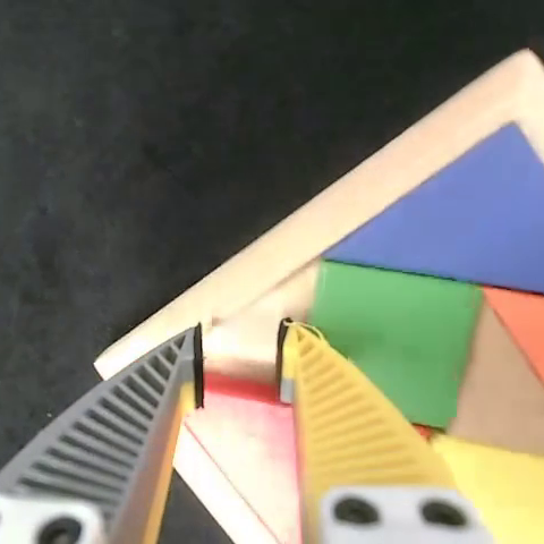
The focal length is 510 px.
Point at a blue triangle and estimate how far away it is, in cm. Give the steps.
Position in the image: (490, 221)
Edge pixels: (462, 280), (484, 140)
Size in pixels = √((484 − 462)² + (280 − 140)²) = 142 px
Physical size ≈ 3.2 cm
Distance = focal length × physical size / size in pixels = 510 × 3.2 / 142 = 11.5 cm
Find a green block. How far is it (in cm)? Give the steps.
Position in the image: (404, 328)
Edge pixels: (312, 323), (467, 359)
Size in pixels = √((467 − 312)² + (359 − 323)²) = 159 px
Physical size ≈ 3.8 cm
Distance = focal length × physical size / size in pixels = 510 × 3.8 / 159 = 12.2 cm
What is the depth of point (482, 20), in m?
0.113
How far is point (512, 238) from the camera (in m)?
0.119
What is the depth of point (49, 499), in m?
0.073
